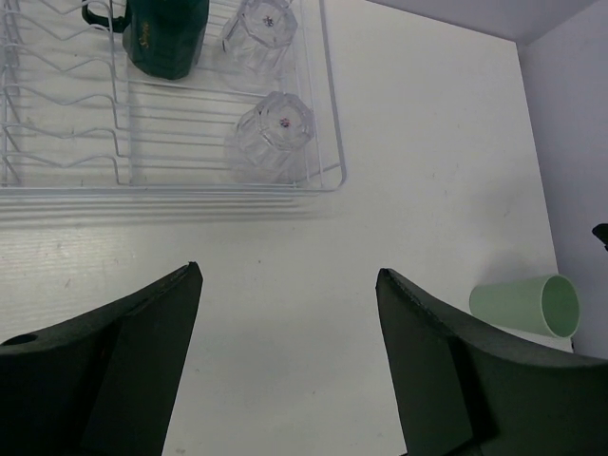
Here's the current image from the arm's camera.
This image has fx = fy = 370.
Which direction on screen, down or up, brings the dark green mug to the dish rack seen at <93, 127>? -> Down
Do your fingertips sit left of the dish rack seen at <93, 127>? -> No
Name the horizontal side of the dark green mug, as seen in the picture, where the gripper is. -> Right
